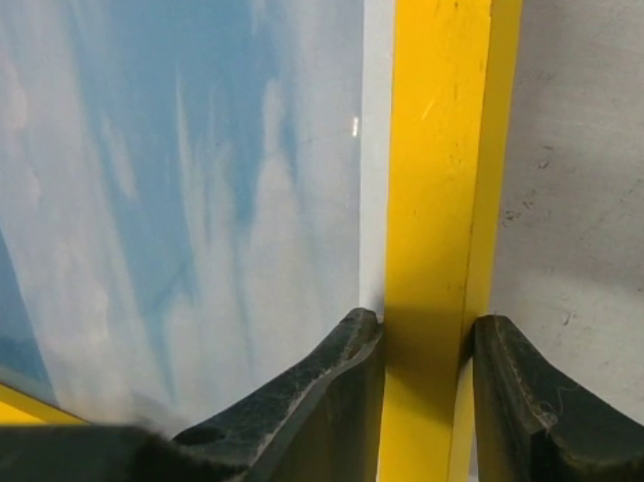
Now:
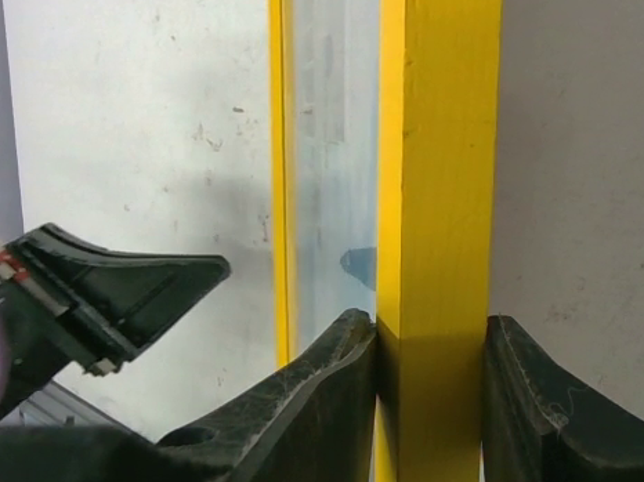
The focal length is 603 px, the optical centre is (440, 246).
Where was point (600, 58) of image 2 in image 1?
out of view
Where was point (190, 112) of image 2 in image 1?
out of view
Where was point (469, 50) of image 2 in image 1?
moved
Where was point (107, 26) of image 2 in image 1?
out of view
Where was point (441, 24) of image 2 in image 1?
moved
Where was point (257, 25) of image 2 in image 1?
out of view
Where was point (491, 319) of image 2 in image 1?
on the gripper
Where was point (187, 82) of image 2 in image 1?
out of view
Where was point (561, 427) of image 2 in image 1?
on the gripper
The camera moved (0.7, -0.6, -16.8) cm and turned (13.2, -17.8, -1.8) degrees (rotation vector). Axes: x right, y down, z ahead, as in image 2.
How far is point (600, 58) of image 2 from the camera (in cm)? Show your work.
Same point in image 1: out of view, so can't triangulate
Depth by eye ≈ 30.0 cm
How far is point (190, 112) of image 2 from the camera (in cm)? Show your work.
Same point in image 1: out of view, so can't triangulate
Depth by eye ≈ 49.0 cm
